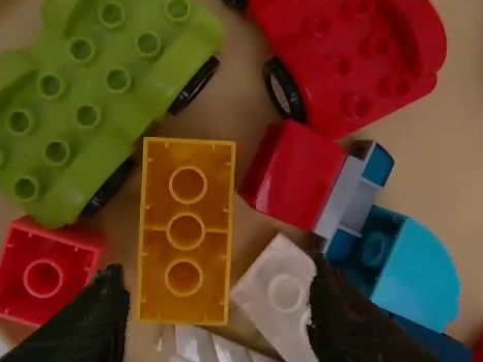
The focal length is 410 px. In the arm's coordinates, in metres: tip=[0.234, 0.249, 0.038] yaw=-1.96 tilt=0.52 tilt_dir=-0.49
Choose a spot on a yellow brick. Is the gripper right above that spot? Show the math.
Yellow brick: at (187, 230)
Where the gripper would land: (209, 247)
Error right in the image: about -0.008 m
Error up in the image: about 0.006 m
Image right, in the arm's axes = (cos(yaw), sin(yaw)) = (cos(-1.96), sin(-1.96)) = (-0.379, -0.925)
Image up, in the arm's axes = (-sin(yaw), cos(yaw)) = (0.925, -0.379)
Move = error right * image right + error up * image up = -0.008 * (-0.379, -0.925) + 0.006 * (0.925, -0.379) = (0.009, 0.005) m
Target = tip + move = (0.234, 0.249) + (0.009, 0.005) = (0.243, 0.254) m
Distance to move = sqrt(0.009^2 + 0.005^2) = 0.010 m
Lined up (within 0.02 m)? 0.010 < 0.02, so yes
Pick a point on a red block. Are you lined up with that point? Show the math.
Red block: at (295, 173)
Where the gripper would land: (209, 247)
Error right in the image: about 0.030 m
Error up in the image: about 0.025 m
Image right, in the arm's axes = (cos(yaw), sin(yaw)) = (cos(-1.96), sin(-1.96)) = (-0.379, -0.925)
Image up, in the arm's axes = (-sin(yaw), cos(yaw)) = (0.925, -0.379)
Move = error right * image right + error up * image up = 0.030 * (-0.379, -0.925) + 0.025 * (0.925, -0.379) = (0.012, -0.037) m
Target = tip + move = (0.234, 0.249) + (0.012, -0.037) = (0.246, 0.212) m
Distance to move = sqrt(0.012^2 + (-0.037)^2) = 0.039 m
Lined up (within 0.02 m)? 0.039 >= 0.02, so no
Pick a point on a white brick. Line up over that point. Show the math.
White brick: at (281, 293)
Where the gripper would land: (209, 247)
Error right in the image: about 0.026 m
Error up in the image: about -0.018 m
Image right, in the arm's axes = (cos(yaw), sin(yaw)) = (cos(-1.96), sin(-1.96)) = (-0.379, -0.925)
Image up, in the arm's axes = (-sin(yaw), cos(yaw)) = (0.925, -0.379)
Move = error right * image right + error up * image up = 0.026 * (-0.379, -0.925) + (-0.018) * (0.925, -0.379) = (-0.027, -0.017) m
Target = tip + move = (0.234, 0.249) + (-0.027, -0.017) = (0.207, 0.232) m
Distance to move = sqrt((-0.027)^2 + (-0.017)^2) = 0.032 m
Lined up before moving (within 0.02 m)? 0.032 >= 0.02, so no
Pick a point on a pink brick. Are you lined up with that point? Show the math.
Pink brick: at (44, 271)
Where the gripper would land: (209, 247)
Error right in the image: about -0.059 m
Error up in the image: about -0.009 m
Image right, in the arm's axes = (cos(yaw), sin(yaw)) = (cos(-1.96), sin(-1.96)) = (-0.379, -0.925)
Image up, in the arm's axes = (-sin(yaw), cos(yaw)) = (0.925, -0.379)
Move = error right * image right + error up * image up = -0.059 * (-0.379, -0.925) + (-0.009) * (0.925, -0.379) = (0.014, 0.058) m
Target = tip + move = (0.234, 0.249) + (0.014, 0.058) = (0.248, 0.307) m
Distance to move = sqrt(0.014^2 + 0.058^2) = 0.060 m
Lined up (within 0.02 m)? 0.060 >= 0.02, so no
